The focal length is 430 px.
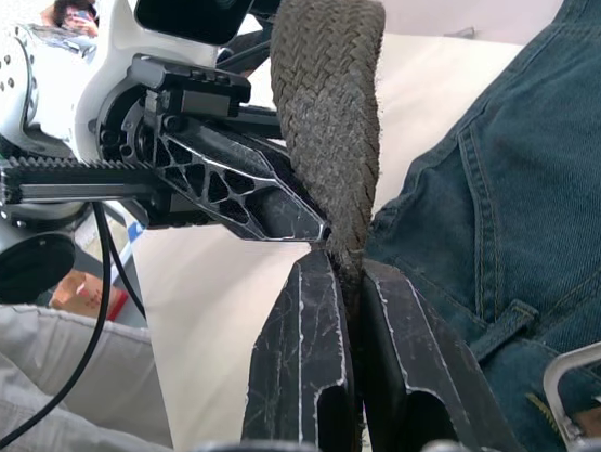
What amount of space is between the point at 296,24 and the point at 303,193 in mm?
42

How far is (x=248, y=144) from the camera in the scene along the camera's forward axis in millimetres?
122

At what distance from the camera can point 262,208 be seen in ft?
0.375

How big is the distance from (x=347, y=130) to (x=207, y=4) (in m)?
0.091

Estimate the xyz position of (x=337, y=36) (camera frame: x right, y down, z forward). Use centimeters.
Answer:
(0.9, -4.5, 9.9)

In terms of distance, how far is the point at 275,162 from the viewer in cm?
11.1

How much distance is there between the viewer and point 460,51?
14.04 inches

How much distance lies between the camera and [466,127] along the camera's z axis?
0.288 m

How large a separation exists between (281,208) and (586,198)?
18.4 centimetres

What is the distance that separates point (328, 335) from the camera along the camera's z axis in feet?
0.209

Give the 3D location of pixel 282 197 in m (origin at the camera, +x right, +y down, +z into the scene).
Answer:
(-0.005, -0.007, 0.108)

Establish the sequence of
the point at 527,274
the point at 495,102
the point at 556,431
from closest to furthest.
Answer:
the point at 556,431, the point at 527,274, the point at 495,102

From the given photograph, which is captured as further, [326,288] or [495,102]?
[495,102]

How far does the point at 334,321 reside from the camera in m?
0.067

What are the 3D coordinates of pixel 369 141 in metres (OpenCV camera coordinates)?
(0.015, -0.018, 0.090)

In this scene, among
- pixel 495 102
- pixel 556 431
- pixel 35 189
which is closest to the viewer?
pixel 35 189

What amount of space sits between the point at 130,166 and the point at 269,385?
11.4cm

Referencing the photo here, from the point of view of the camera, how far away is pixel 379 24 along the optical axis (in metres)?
0.100

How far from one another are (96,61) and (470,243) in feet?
0.655

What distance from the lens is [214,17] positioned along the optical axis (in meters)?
0.154

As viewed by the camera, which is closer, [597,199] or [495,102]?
[597,199]

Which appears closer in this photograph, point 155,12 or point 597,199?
point 155,12

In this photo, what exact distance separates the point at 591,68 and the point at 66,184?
0.970 ft
